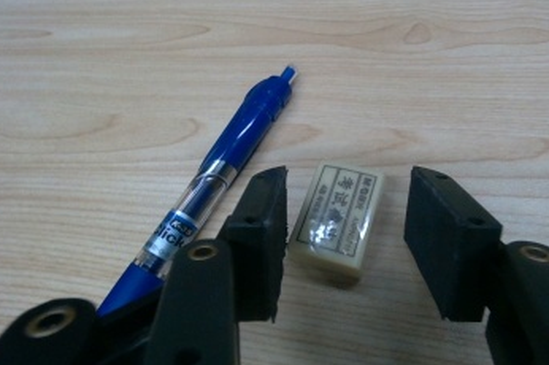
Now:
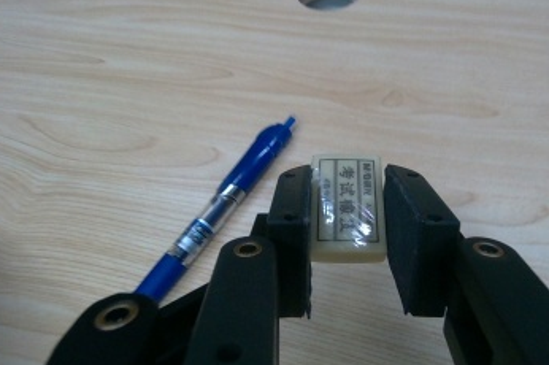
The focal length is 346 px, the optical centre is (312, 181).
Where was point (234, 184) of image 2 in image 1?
[219, 160]
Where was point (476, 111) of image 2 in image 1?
[531, 36]
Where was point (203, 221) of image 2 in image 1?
[182, 213]
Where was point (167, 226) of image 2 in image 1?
[136, 225]
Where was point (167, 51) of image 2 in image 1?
[127, 13]
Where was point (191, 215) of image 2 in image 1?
[166, 207]
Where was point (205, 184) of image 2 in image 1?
[183, 166]
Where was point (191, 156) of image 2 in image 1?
[163, 132]
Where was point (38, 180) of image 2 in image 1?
out of view
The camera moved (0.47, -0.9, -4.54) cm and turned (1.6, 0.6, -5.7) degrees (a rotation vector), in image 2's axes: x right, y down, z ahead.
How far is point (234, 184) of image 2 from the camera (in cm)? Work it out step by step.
In image 1: (219, 160)
Lens distortion: small
Corrected for the turn = (219, 160) rotated by (-1.6, -0.6, 5.7) degrees = (217, 160)
Parallax in y = 160 - 184 = -24 px
Pixels from centre = 160 - 181 = -21 px
Depth = (focal length · move down - pixels from centre · move ahead) / parallax = (346 · (-0.9) - (-21) · (-4.54)) / (-24) = (-311.4 - 95.34) / (-24) = -406.74 / (-24) = 16.9 cm
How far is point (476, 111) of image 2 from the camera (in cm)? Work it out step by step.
In image 1: (531, 36)
Lens distortion: small
Corrected for the turn = (531, 36) rotated by (-1.6, -0.6, 5.7) degrees = (536, 70)
Parallax in x = 536 - 476 = 60 px
Pixels from centre = 536 - 312 = 224 px
Depth = (focal length · move right - pixels from centre · move ahead) / parallax = (346 · 0.47 - 224 · (-4.54)) / 60 = (162.62 - (-1016.96)) / 60 = 1179.58 / 60 = 19.7 cm
